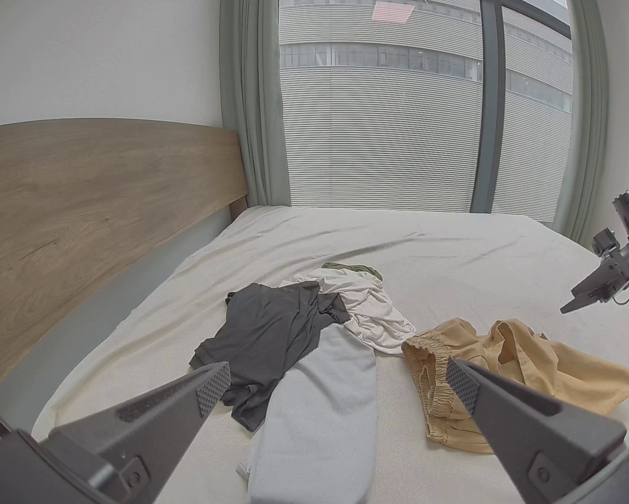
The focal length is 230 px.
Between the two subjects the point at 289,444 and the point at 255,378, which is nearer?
the point at 289,444

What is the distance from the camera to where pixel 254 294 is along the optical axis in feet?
1.784

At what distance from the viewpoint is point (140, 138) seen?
1.835 feet

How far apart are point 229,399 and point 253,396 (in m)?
0.043

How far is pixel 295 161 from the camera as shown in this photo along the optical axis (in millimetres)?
1446

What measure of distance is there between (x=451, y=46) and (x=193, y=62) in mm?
1562

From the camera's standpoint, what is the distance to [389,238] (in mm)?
920

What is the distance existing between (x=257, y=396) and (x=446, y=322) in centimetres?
33.6

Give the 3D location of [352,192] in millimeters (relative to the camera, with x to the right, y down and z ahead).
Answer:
(249, -397, 1503)

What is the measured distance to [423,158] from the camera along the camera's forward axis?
1387 millimetres

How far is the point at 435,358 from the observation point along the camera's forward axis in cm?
30.7

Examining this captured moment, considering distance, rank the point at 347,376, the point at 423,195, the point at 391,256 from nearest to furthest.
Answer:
1. the point at 347,376
2. the point at 391,256
3. the point at 423,195

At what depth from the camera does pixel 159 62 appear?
2.033 feet

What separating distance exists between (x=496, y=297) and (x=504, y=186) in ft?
4.326

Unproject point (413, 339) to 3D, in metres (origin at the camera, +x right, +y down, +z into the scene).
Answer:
(0.177, 0.159, 0.381)

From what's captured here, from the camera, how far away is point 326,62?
1.191 meters

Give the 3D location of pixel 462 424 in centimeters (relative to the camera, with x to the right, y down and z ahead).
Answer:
(20.6, 24.9, 24.4)

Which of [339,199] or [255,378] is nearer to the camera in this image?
[255,378]

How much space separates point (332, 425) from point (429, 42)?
1911 millimetres

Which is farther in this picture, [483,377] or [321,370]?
[321,370]

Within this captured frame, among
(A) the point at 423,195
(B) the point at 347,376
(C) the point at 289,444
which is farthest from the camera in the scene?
(A) the point at 423,195

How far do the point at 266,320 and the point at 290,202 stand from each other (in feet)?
3.608

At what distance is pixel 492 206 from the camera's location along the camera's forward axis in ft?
4.540
